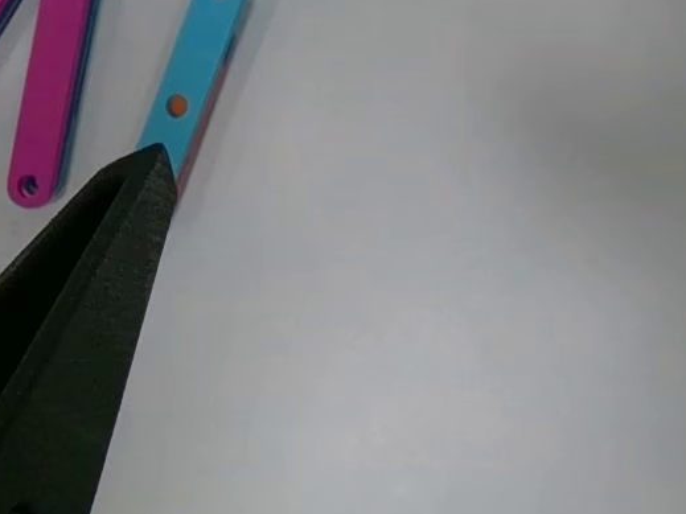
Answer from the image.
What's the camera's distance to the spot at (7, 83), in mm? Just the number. 375
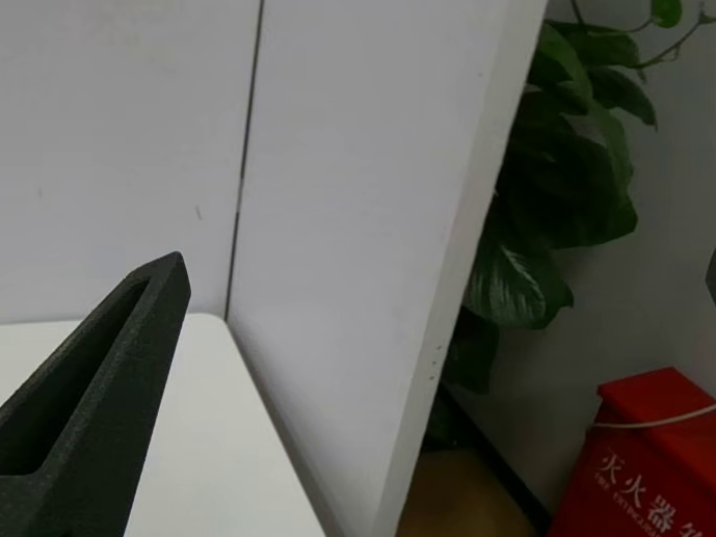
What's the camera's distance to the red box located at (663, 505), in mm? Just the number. 1054
